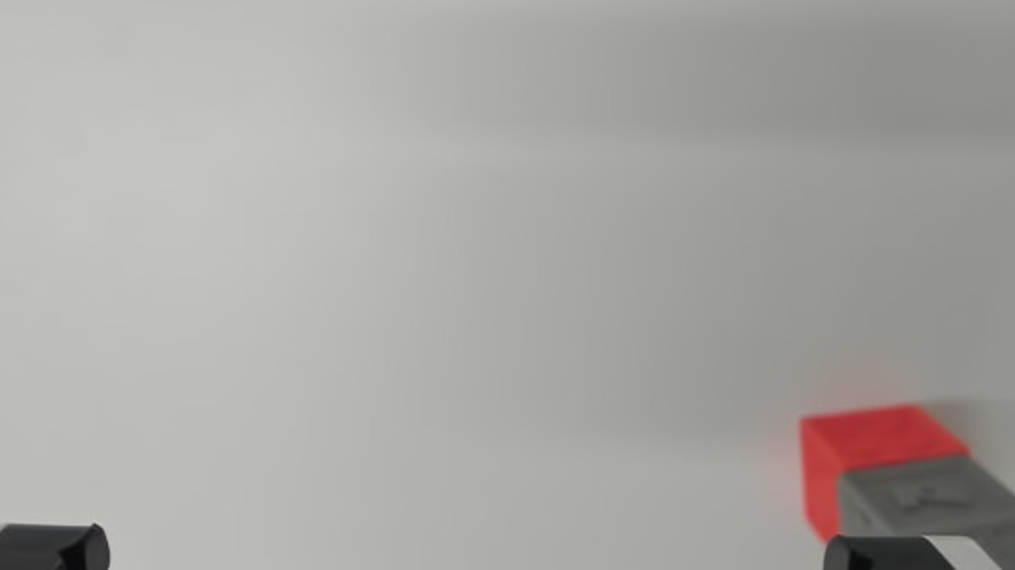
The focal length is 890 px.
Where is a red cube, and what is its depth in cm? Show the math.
Pixel: (863, 461)
Endpoints: (803, 486), (926, 413)
Size in the image = sqrt((926 - 803)^2 + (486 - 413)^2) = 143 px
Physical size ≈ 6.4 cm
Distance = focal length * physical size / size in the image = 890 * 6.4 / 143 = 39.8 cm
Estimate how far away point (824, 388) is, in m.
0.427
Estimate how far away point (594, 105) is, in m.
0.393
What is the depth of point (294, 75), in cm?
39.1
